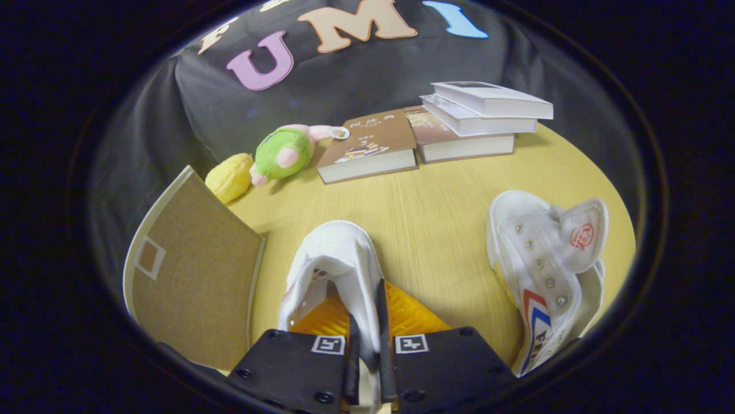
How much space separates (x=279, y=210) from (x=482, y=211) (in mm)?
315

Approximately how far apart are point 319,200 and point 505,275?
27.1 centimetres

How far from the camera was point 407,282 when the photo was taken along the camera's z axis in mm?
173

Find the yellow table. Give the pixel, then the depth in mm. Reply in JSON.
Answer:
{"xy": [436, 196], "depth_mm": 236}

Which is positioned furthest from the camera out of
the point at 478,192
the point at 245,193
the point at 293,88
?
the point at 293,88

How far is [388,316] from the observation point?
0.305 feet

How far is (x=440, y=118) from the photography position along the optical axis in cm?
31.3

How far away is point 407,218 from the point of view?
0.225 meters

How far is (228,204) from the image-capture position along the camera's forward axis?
0.401m

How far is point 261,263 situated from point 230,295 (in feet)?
0.271

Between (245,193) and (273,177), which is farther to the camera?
(245,193)

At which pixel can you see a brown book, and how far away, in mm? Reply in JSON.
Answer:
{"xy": [370, 146], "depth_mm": 296}

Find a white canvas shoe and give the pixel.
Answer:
(336,259)

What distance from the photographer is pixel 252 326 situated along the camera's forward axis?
6.50 inches

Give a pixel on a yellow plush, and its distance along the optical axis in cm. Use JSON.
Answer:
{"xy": [229, 177], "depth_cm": 38.6}

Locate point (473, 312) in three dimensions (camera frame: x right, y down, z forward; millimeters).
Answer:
(93, 103, 132)

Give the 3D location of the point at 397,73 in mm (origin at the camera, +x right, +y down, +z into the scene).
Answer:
(90, -563, 475)

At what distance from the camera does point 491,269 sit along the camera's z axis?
0.154m

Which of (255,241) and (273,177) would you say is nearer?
(255,241)

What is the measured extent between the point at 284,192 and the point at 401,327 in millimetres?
337

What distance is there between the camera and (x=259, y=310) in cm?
18.1
